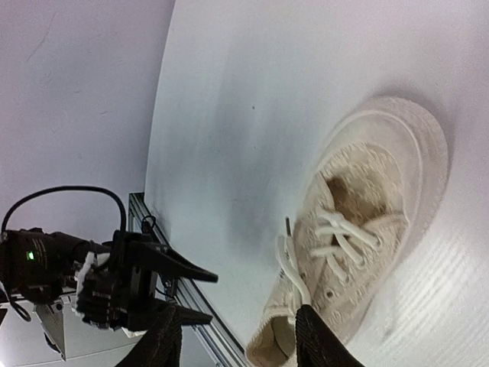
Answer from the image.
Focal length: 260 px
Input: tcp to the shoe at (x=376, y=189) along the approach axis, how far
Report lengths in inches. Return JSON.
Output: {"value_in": 3}
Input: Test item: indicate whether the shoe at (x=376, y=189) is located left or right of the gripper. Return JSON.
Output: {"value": "right"}
